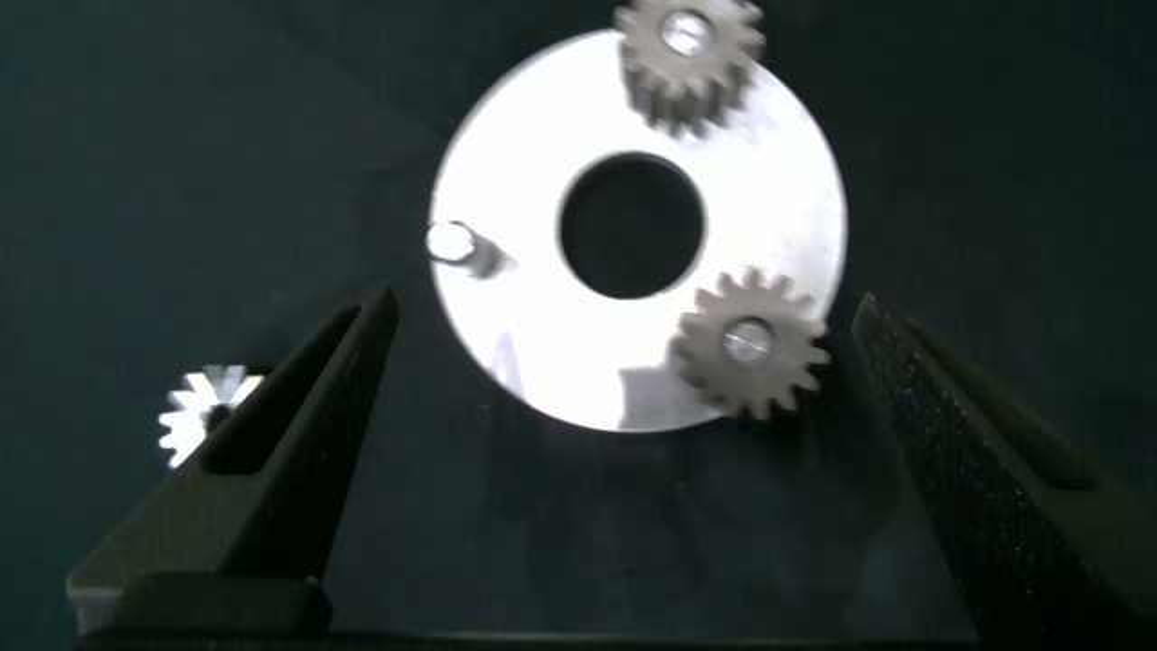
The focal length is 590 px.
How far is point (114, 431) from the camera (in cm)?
22.6
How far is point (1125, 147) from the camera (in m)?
0.19
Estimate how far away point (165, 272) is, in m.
0.23
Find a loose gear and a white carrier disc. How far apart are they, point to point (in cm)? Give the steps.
Loose gear: at (201, 415), depth: about 19.5 cm
White carrier disc: at (525, 163), depth: about 20.3 cm
Difference across the image: about 13.8 cm
Depth difference = 20.3 - 19.5 = 0.8 cm
Straight-line distance = sqrt(difference across the image^2 + depth difference^2) = sqrt(13.8^2 + 0.8^2) = 13.8 cm
